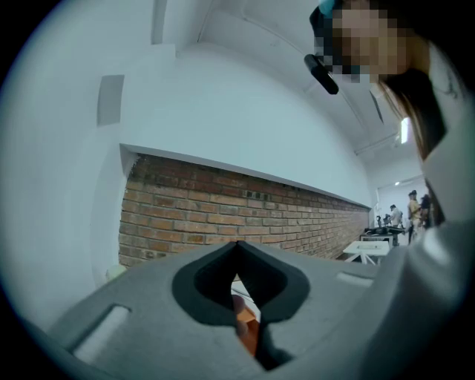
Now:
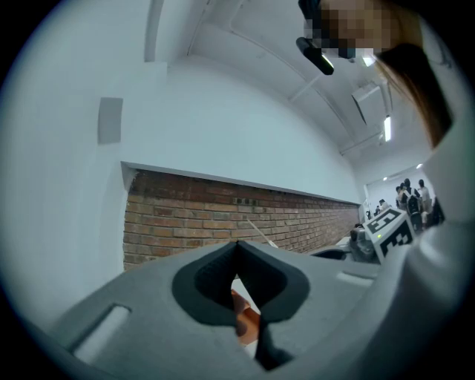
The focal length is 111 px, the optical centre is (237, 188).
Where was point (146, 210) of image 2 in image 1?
[145, 199]
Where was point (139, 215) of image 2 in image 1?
[138, 204]
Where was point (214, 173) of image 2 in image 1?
[223, 160]
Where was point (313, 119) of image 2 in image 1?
[329, 114]
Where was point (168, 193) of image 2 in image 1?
[170, 181]
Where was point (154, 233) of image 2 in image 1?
[153, 225]
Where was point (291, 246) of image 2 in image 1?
[301, 247]
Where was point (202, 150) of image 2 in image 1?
[211, 134]
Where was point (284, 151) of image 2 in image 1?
[300, 142]
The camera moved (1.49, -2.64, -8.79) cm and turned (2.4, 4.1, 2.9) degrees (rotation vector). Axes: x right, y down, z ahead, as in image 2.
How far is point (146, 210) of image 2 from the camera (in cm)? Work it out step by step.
Same point in image 1: (145, 199)
Lens distortion: too large to triangulate
Depth ≈ 53.9 cm
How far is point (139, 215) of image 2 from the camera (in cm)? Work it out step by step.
Same point in image 1: (138, 204)
Lens distortion: too large to triangulate
Depth ≈ 51.3 cm
